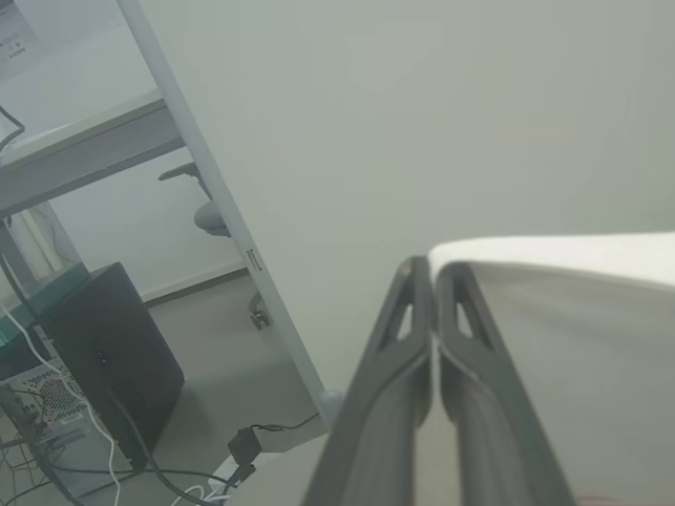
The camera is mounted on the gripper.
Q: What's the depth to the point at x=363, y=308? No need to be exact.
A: Roughly 765 millimetres from the viewpoint.
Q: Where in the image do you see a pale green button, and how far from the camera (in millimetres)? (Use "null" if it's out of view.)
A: null
